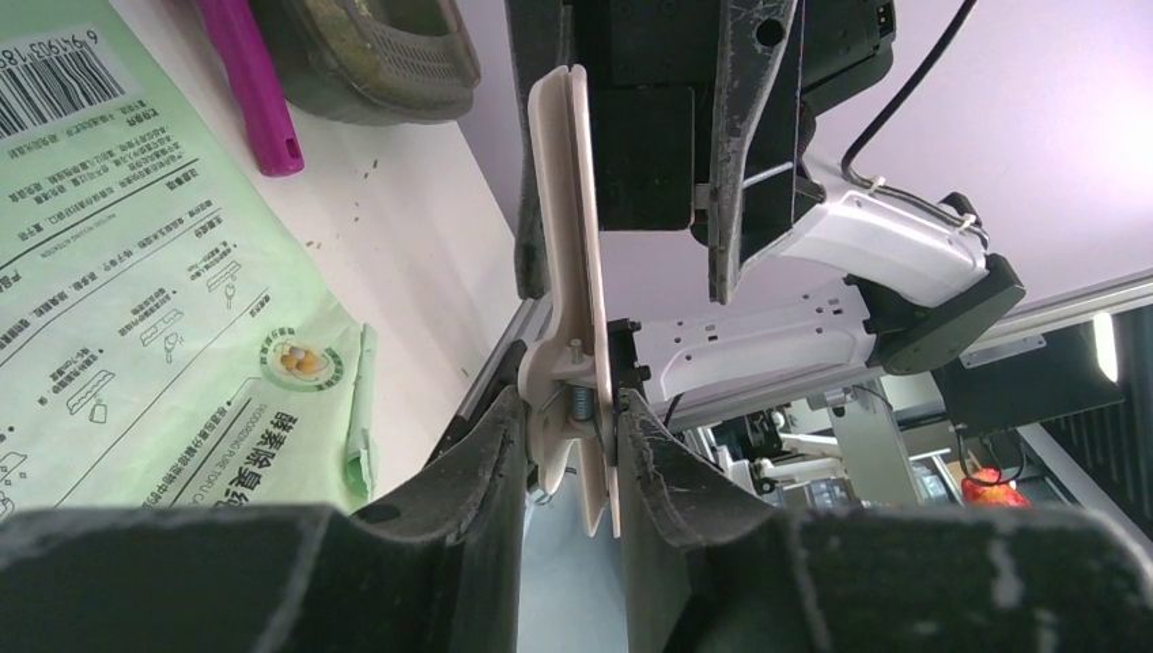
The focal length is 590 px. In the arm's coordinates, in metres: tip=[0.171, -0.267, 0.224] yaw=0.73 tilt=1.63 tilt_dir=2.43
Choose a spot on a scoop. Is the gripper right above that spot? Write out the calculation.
Scoop: pixel (252, 82)
Going straight down, the gripper lands at: (573, 399)
Gap right in the picture ≈ -0.079 m
Gap up in the picture ≈ 0.272 m
Picture right, in the arm's axes = (cos(yaw), sin(yaw)) = (cos(0.73), sin(0.73)) = (0.745, 0.667)
Picture up, in the arm's axes = (-sin(yaw), cos(yaw)) = (-0.667, 0.745)
Move = gap right · picture right + gap up · picture up = -0.079 · (0.745, 0.667) + 0.272 · (-0.667, 0.745) = (-0.240, 0.150) m
New position = tip + move = (0.171, -0.267) + (-0.240, 0.150) = (-0.069, -0.117) m
Distance to move = √((-0.240)² + 0.150²) = 0.283 m
Lined up (within 0.02 m)? 0.283 ≥ 0.02, so no
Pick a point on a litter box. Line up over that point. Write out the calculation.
Litter box: pixel (366, 61)
Going straight down, the gripper lands at: (573, 399)
Gap right in the picture ≈ -0.049 m
Gap up in the picture ≈ 0.326 m
Picture right, in the arm's axes = (cos(yaw), sin(yaw)) = (cos(0.73), sin(0.73)) = (0.745, 0.667)
Picture up, in the arm's axes = (-sin(yaw), cos(yaw)) = (-0.667, 0.745)
Move = gap right · picture right + gap up · picture up = -0.049 · (0.745, 0.667) + 0.326 · (-0.667, 0.745) = (-0.254, 0.210) m
New position = tip + move = (0.171, -0.267) + (-0.254, 0.210) = (-0.083, -0.057) m
Distance to move = √((-0.254)² + 0.210²) = 0.330 m
Lined up before the move (within 0.02 m)? 0.330 ≥ 0.02, so no
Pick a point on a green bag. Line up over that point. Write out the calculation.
Green bag: pixel (123, 271)
Going straight down, the gripper lands at: (573, 399)
Gap right in the picture ≈ -0.055 m
Gap up in the picture ≈ 0.111 m
Picture right, in the arm's axes = (cos(yaw), sin(yaw)) = (cos(0.73), sin(0.73)) = (0.745, 0.667)
Picture up, in the arm's axes = (-sin(yaw), cos(yaw)) = (-0.667, 0.745)
Move = gap right · picture right + gap up · picture up = -0.055 · (0.745, 0.667) + 0.111 · (-0.667, 0.745) = (-0.115, 0.046) m
New position = tip + move = (0.171, -0.267) + (-0.115, 0.046) = (0.056, -0.221) m
Distance to move = √((-0.115)² + 0.046²) = 0.124 m
Lined up before the move (within 0.02 m)? 0.124 ≥ 0.02, so no
